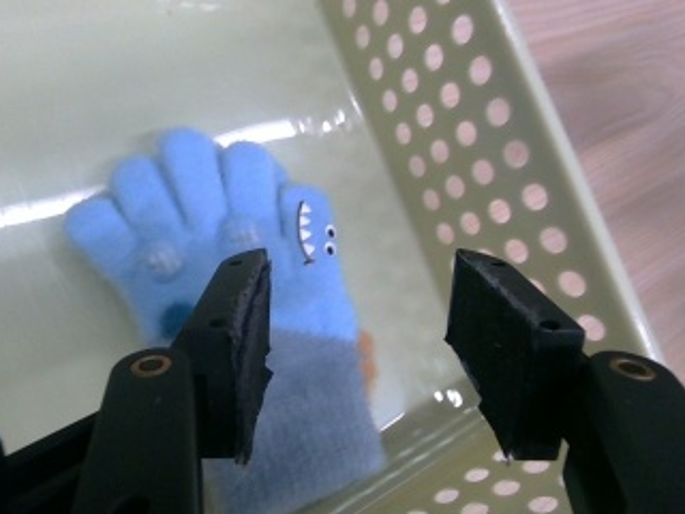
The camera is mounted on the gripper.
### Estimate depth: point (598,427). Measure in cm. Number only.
6.2

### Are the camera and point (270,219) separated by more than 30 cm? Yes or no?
no

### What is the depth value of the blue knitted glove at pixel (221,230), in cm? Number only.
16.3

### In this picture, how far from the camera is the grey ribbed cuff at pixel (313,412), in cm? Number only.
15.4

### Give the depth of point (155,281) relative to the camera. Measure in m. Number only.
0.149

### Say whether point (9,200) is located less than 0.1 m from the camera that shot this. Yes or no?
no

